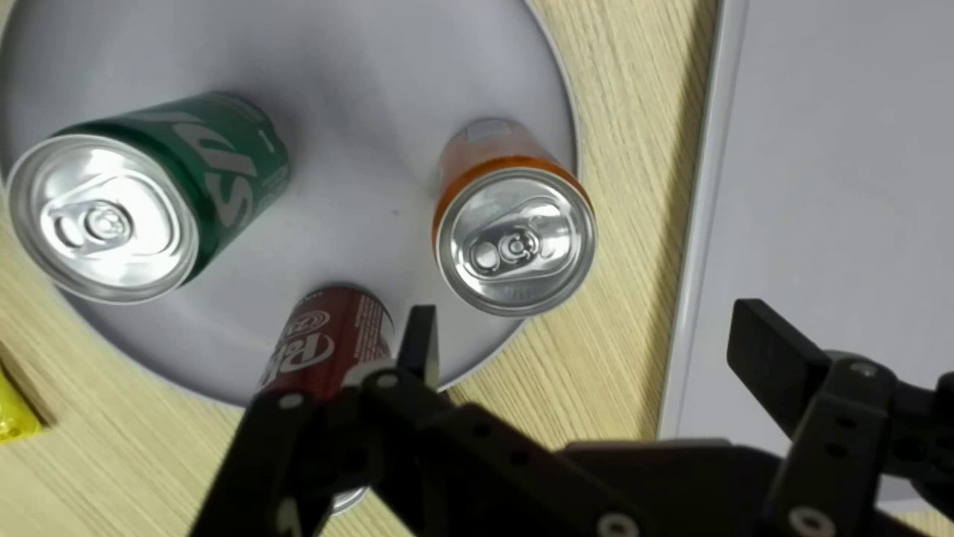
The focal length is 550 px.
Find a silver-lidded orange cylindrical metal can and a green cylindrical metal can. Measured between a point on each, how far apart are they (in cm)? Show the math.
Silver-lidded orange cylindrical metal can: pixel (515, 221), depth ≈ 18.3 cm
Green cylindrical metal can: pixel (147, 183), depth ≈ 16.5 cm
Difference across the image ≈ 11.3 cm
Depth difference = 18.3 - 16.5 = 1.8 cm
Distance = √(difference across the image² + depth difference²) = √(11.3² + 1.8²) = 11.4 cm
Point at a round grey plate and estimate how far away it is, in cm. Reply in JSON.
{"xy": [373, 73], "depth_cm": 25.7}
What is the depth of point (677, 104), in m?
0.28
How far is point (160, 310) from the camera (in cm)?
28.5
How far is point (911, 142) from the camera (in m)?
0.29
